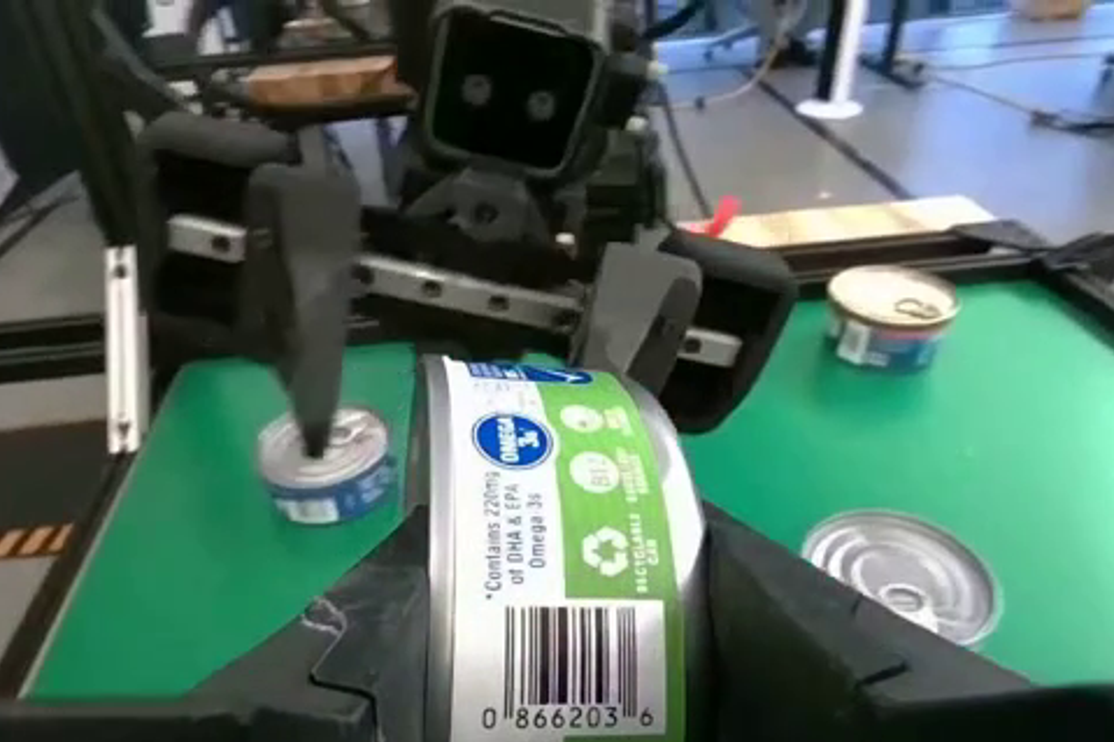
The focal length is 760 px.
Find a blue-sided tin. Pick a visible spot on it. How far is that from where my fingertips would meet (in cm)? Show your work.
Where the fingertips would meet: at (579, 541), depth ≈ 10.9 cm
Blue-sided tin: at (326, 489), depth ≈ 44.0 cm
Ahead = object depth - fingertip depth = 44.0 - 10.9 = 33.1 cm
Right of the fingertips ≈ -11.5 cm
Down from the fingertips ≈ 2.6 cm
Straight-line distance = √(ahead² + right² + down²) = √(33.1² + (-11.5)² + 2.6²) = 35.1 cm
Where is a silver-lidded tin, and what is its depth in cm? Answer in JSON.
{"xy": [884, 550], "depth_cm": 36.9}
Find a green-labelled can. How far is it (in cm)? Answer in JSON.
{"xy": [568, 682], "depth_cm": 8.0}
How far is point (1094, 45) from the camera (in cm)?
375.3
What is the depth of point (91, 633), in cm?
40.2
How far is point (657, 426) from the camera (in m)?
0.101
